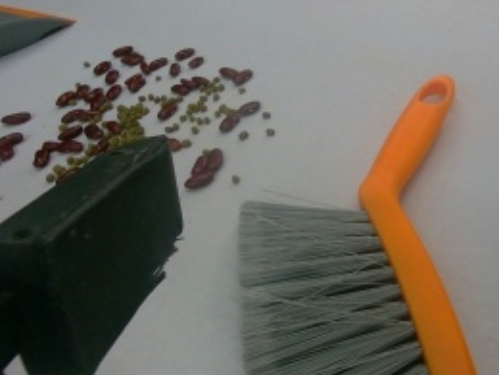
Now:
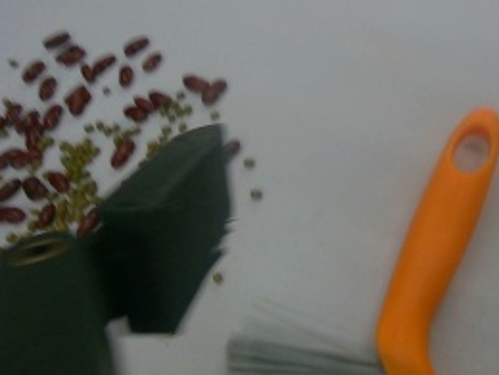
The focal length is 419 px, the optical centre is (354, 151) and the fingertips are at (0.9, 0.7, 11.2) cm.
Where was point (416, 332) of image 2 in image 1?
[393, 188]
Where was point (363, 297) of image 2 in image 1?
[351, 184]
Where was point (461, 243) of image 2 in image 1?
[426, 144]
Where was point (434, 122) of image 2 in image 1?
[407, 87]
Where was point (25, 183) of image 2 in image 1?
[86, 128]
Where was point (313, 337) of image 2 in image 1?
[310, 203]
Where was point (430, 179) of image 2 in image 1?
[403, 111]
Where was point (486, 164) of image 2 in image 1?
[444, 101]
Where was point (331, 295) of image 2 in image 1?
[325, 185]
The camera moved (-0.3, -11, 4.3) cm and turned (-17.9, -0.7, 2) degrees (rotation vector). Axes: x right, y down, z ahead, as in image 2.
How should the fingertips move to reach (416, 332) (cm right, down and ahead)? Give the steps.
In image 1: (393, 188)
Lens distortion: small
Without the rotation = (393, 188) rotated by (17.9, 0.7, -2) degrees = (398, 54)
Shift in y = 54 - 332 = -278 px
Pixels from centre = 54 - 151 = -97 px
Depth = (focal length × move down - pixels from centre × move ahead) / shift = (419 × (-11) - (-97) × 4.3) / (-278) = (-4609 - (-417.1)) / (-278) = -4191.9 / (-278) = 15.1 cm
Right of the camera = (x - centre x) × depth / focal length = (416 - 354) × 15.1 / 419 = 2.2 cm
Down from the camera = (y - centre y) × depth / focal length = (332 - 151) × 15.1 / 419 = 6.5 cm
Offset = (right, down, depth) - fingertips = (2.2, 6.5, 15.1) - (0.9, 0.7, 11.2) = (1.3, 5.8, 3.9) cm
Between the fingers? no
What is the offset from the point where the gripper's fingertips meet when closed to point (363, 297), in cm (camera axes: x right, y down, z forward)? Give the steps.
In image 1: (351, 184)
Lens distortion: small
Without the rotation = (351, 184) rotated by (17.9, 0.7, -2) degrees = (355, 51)
Shift in y = 51 - 297 = -246 px
Pixels from centre = 51 - 151 = -100 px
Depth = (focal length × move down - pixels from centre × move ahead) / shift = (419 × (-11) - (-100) × 4.3) / (-246) = (-4609 - (-430)) / (-246) = -4179 / (-246) = 17.0 cm
Right of the camera = (x - centre x) × depth / focal length = (363 - 354) × 17.0 / 419 = 0.4 cm
Down from the camera = (y - centre y) × depth / focal length = (297 - 151) × 17.0 / 419 = 5.9 cm
Offset = (right, down, depth) - fingertips = (0.4, 5.9, 17.0) - (0.9, 0.7, 11.2) = (-0.5, 5.2, 5.8) cm
Between the fingers? no
